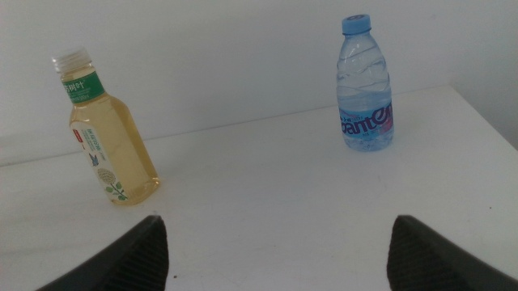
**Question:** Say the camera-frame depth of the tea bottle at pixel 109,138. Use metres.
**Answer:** 0.445 m

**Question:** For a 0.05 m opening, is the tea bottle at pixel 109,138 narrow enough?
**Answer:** no

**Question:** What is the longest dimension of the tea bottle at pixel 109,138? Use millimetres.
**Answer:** 200 mm

